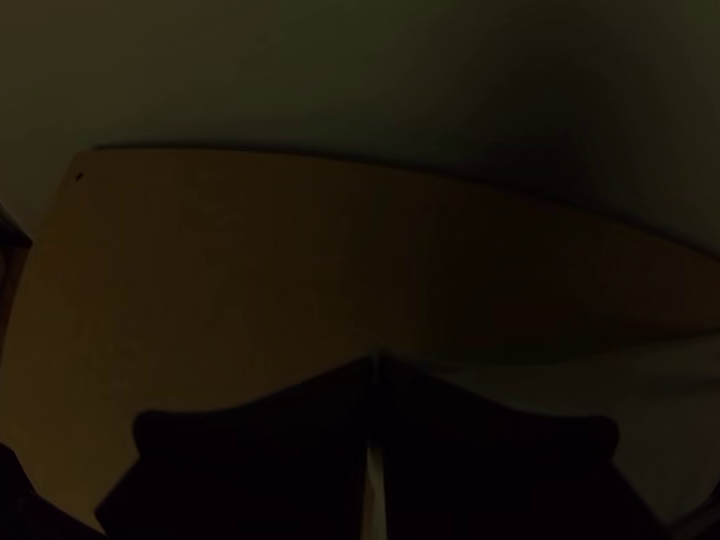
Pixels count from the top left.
> Assess if the spot at [279, 175] is at a larger distance from the camera than the spot at [500, 25]. (Y/N)
Y
> How far does the spot at [203, 177] lie from the point of view of this shot? Answer in millimeters.
207
> Tell me how far into the scene the spot at [448, 211] sits, measured from the camera. Answer in millimeters.
209
